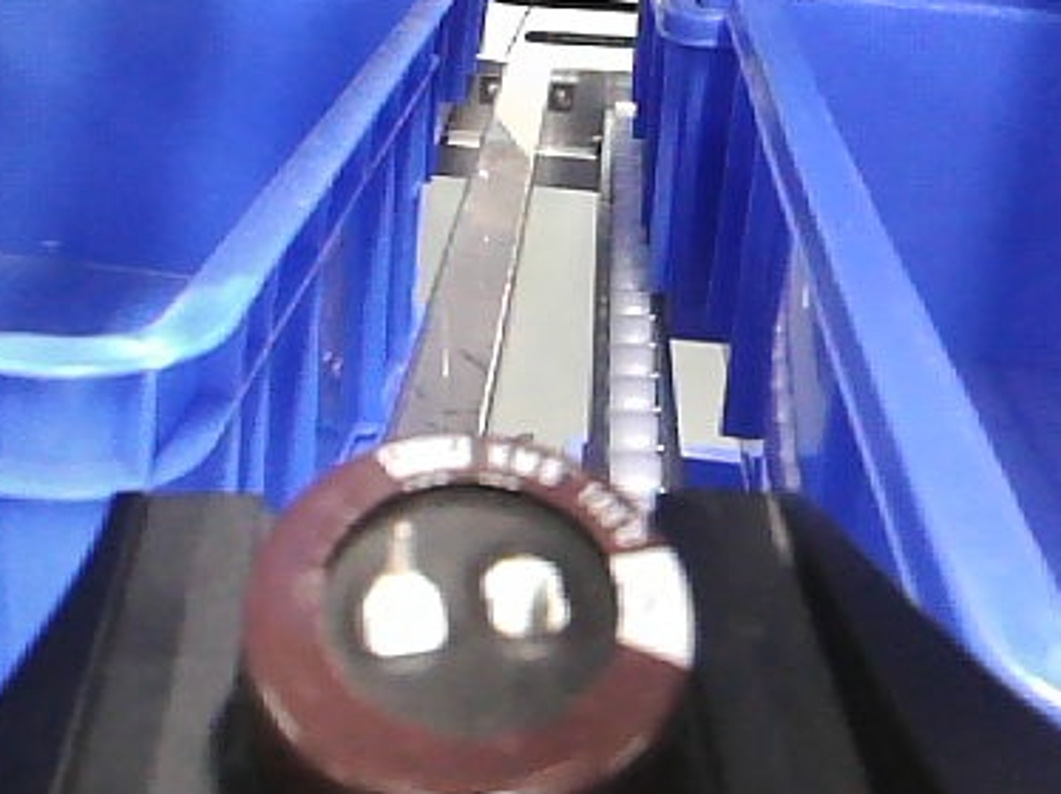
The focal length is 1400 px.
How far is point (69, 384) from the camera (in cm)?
25.3
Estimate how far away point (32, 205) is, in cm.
68.2
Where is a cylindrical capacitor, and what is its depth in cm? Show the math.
Location: (472, 633)
Edge pixels: (251, 687), (682, 687)
Apparent span = 682 − 251 = 431 px
Real span ≈ 2.5 cm
Distance = focal length × real span ÷ apparent span = 1400 × 2.5 ÷ 431 = 8.1 cm
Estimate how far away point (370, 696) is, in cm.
8.0
